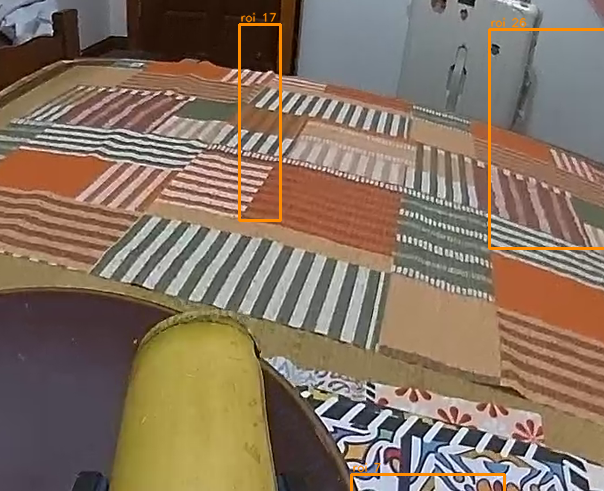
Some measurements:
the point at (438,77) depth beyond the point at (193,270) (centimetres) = 98.3
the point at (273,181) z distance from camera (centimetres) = 73.0
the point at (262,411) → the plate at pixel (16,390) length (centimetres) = 8.6
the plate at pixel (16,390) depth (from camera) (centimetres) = 15.0
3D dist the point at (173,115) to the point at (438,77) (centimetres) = 92.0
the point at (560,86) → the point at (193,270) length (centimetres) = 171.6
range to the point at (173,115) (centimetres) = 90.5
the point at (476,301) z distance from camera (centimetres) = 57.7
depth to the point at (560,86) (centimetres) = 176.0
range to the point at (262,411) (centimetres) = 12.0
